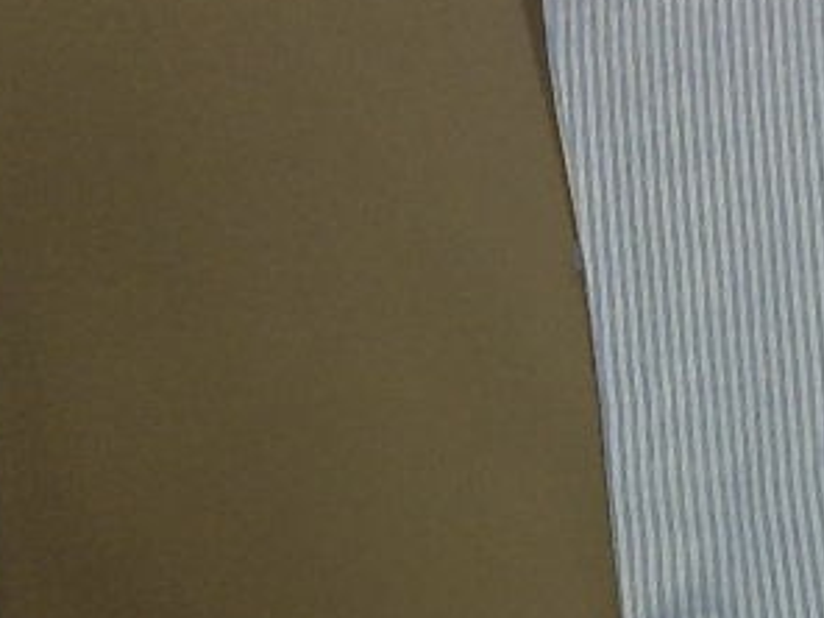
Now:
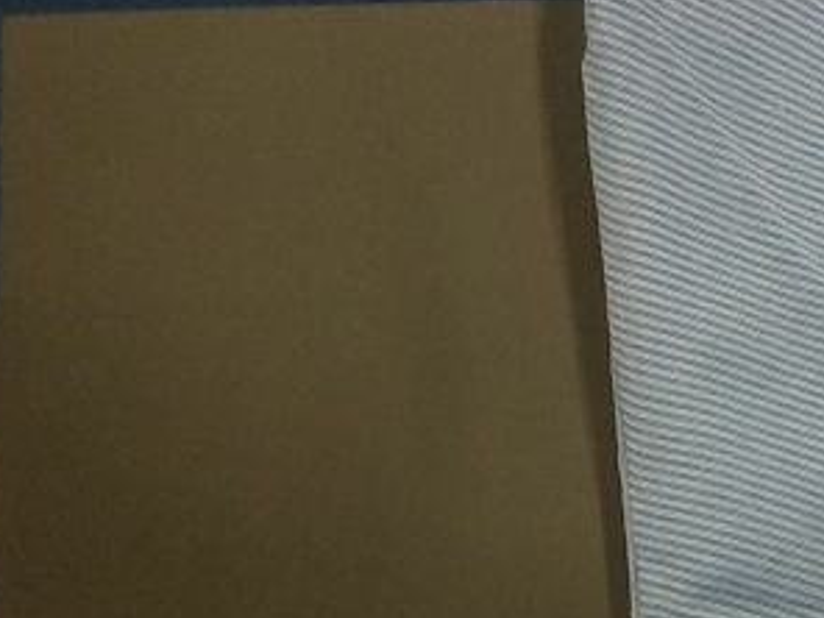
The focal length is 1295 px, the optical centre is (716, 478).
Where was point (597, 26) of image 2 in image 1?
out of view
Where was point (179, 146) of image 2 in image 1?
out of view
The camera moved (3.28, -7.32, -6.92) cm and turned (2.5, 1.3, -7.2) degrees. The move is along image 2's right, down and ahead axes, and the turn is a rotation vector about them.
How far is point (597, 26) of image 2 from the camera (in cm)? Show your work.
Match in image 1: out of view, so can't triangulate
Estimated depth ~ 30.8 cm
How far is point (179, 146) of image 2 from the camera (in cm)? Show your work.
Match in image 1: out of view, so can't triangulate
Estimated depth ~ 31.6 cm
